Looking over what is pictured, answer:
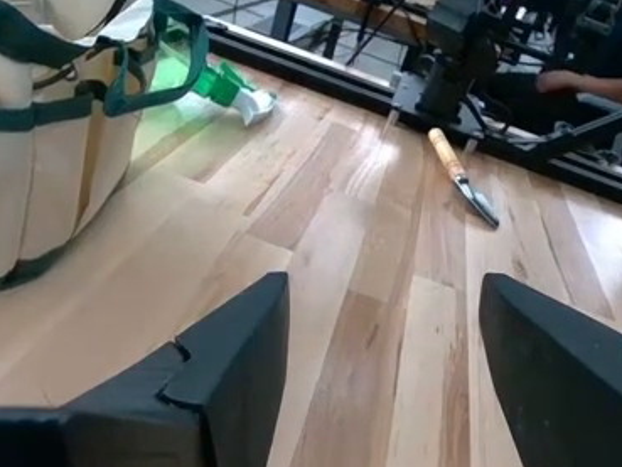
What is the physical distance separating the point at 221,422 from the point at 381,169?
1.759ft

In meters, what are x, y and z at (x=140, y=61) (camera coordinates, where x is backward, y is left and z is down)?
(-0.289, 0.090, -0.091)

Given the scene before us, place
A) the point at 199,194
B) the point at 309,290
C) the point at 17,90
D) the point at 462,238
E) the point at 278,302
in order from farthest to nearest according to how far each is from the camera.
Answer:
1. the point at 462,238
2. the point at 199,194
3. the point at 309,290
4. the point at 17,90
5. the point at 278,302

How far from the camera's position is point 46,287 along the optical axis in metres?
0.311

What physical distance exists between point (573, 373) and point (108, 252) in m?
0.323

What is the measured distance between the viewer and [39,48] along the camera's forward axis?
0.232 m

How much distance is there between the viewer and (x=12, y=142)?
0.245m

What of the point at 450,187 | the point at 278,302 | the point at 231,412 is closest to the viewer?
the point at 231,412

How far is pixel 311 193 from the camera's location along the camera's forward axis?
0.494 metres

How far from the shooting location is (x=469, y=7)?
62.7 centimetres

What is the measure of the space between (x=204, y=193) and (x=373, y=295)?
160 millimetres

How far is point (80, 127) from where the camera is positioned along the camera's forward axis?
270 mm

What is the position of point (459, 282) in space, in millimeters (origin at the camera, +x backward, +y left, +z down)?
(-437, -120, 39)

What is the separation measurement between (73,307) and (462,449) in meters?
0.225

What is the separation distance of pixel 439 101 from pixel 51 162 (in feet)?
1.806

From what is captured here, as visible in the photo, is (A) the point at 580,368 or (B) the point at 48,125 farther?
(B) the point at 48,125

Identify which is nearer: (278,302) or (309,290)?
(278,302)

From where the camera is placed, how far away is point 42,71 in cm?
24.1

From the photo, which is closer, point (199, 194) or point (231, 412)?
point (231, 412)

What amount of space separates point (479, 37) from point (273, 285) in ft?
2.076

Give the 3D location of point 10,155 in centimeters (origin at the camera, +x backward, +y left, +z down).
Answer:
(-24.9, 13.4, -3.5)

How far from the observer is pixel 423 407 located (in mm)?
314

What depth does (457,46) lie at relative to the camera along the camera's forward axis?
64.4 centimetres
